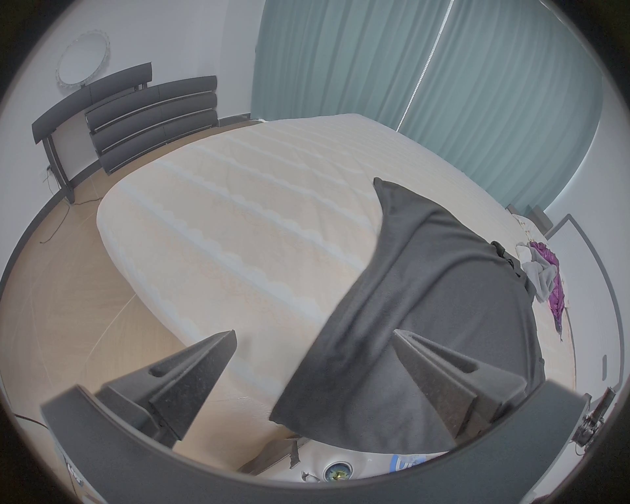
The spot at (324, 176) appears at a camera distance of 29 cm.
The spot at (407, 116) appears at a camera distance of 106 cm.
The spot at (318, 153) appears at a camera distance of 35 cm.
The spot at (230, 269) appears at a camera distance of 15 cm.
The spot at (370, 395) appears at a camera distance of 11 cm.
